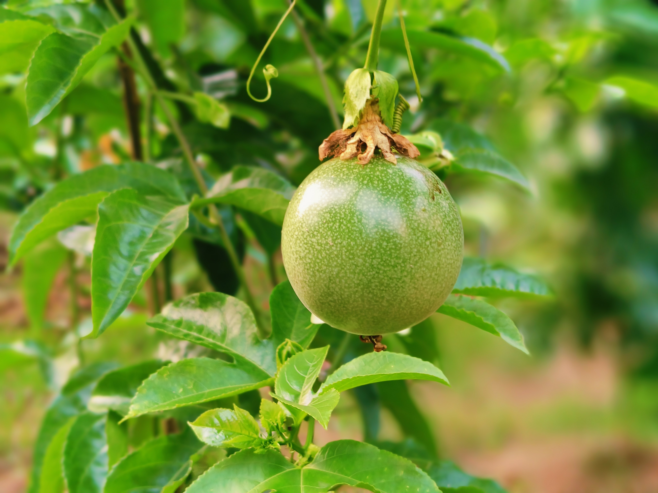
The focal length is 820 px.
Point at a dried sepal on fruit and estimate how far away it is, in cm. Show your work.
Location: (367, 140)
Endpoints: (322, 141), (414, 145)
Size in the image = √((414 - 322)² + (145 - 141)²) = 92 px
Real size ≈ 3.3 cm
Distance = focal length · real size / size in the image = 820 · 3.3 / 92 = 29.4 cm
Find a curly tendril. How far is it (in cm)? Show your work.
Location: (399, 114)
Endpoints: (394, 133), (403, 97)
Size in the image = √((403 - 394)² + (133 - 97)²) = 37 px
Real size ≈ 1.4 cm
Distance = focal length · real size / size in the image = 820 · 1.4 / 37 = 31.0 cm
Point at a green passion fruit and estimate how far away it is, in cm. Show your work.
Location: (372, 244)
Endpoints: (282, 236), (462, 251)
Size in the image = √((462 - 282)² + (251 - 236)²) = 181 px
Real size ≈ 6.0 cm
Distance = focal length · real size / size in the image = 820 · 6.0 / 181 = 27.2 cm
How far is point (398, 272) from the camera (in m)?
0.27
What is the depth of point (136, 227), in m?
0.33
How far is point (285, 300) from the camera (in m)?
0.34
